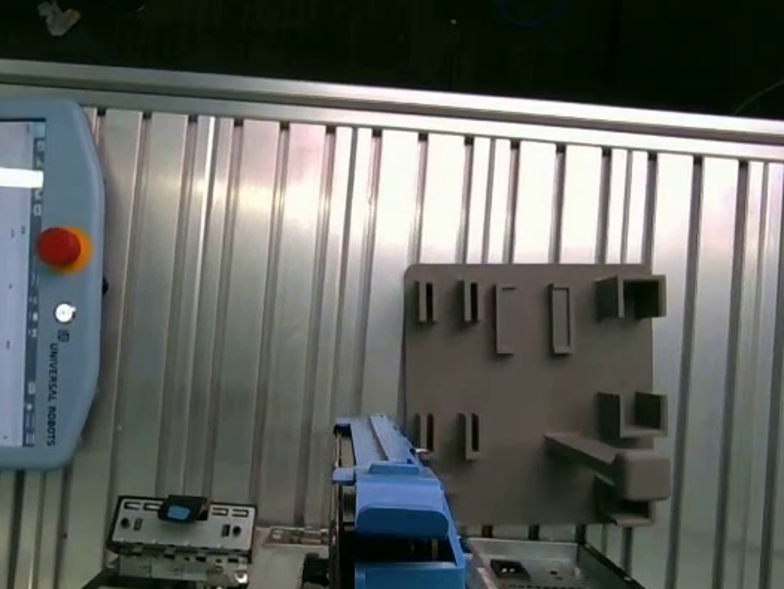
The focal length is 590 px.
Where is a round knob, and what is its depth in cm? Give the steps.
Location: (57, 246)
Edges: (38, 246), (81, 246)
Size in pixels = 81 - 38 = 43 px
Physical size ≈ 3.0 cm
Distance from the camera = focal length × physical size / size in pixels = 590 × 3.0 / 43 = 41.2 cm
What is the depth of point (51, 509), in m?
0.50
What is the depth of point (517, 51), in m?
1.35
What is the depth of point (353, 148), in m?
0.50
